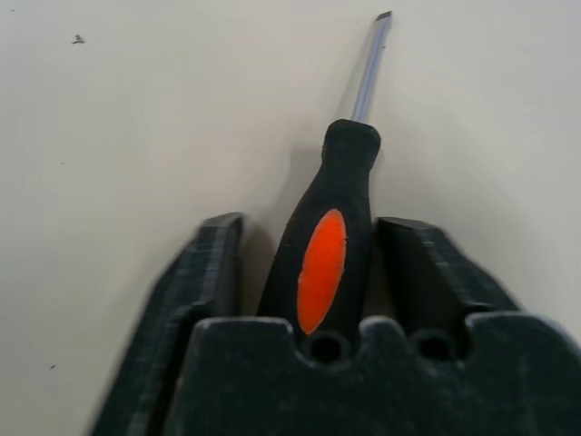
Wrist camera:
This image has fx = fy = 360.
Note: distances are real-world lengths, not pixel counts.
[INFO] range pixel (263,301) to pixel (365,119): 2.8in.
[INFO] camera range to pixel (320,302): 3.1in.
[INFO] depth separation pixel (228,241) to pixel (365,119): 1.5in.
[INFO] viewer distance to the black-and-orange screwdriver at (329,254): 3.3in.
